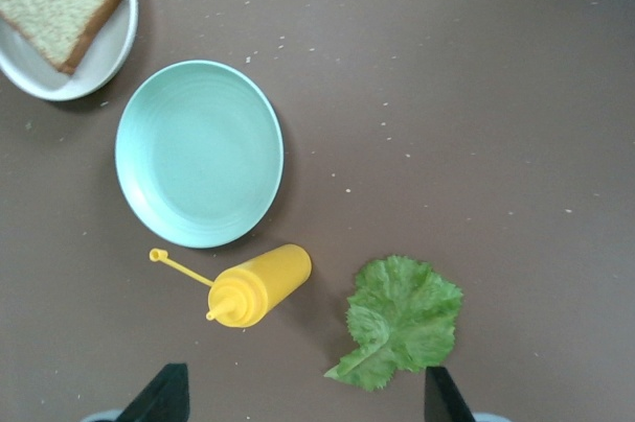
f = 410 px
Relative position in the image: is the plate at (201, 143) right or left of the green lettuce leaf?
Left.
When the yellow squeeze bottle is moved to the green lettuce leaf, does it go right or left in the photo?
Right.
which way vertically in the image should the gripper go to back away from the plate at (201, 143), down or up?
Down.
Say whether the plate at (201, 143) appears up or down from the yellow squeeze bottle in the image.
Up.
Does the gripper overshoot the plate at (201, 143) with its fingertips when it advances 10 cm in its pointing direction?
No.
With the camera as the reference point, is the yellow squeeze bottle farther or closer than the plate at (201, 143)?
Closer.
